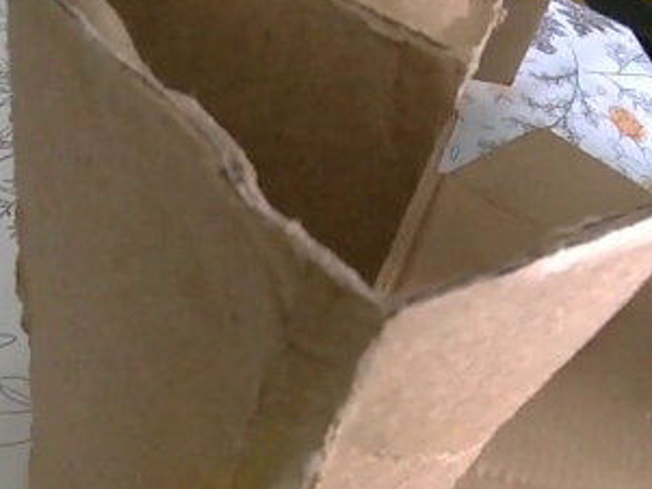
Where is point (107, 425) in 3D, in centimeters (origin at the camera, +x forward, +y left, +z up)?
(8.4, 2.2, -1.8)

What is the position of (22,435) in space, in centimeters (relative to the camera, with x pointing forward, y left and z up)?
(18.1, 6.6, -4.2)

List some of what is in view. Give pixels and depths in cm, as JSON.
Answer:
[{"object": "paper box", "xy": [245, 399], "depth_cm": 5.8}]

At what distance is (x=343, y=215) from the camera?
0.230 ft

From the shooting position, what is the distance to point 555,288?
6.0 centimetres

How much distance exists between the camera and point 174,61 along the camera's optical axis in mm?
68

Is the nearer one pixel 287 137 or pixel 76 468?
pixel 287 137

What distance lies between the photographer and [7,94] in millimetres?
244

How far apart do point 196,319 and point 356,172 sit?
18 mm

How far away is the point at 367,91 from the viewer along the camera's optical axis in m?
0.065

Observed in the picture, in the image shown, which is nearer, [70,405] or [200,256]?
[200,256]

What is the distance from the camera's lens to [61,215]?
0.075 metres

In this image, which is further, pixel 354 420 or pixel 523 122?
pixel 523 122

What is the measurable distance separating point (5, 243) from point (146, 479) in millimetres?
148

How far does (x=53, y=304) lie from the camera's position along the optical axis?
0.086 m

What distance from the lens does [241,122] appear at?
69 mm

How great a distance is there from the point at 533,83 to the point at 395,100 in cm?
32.8
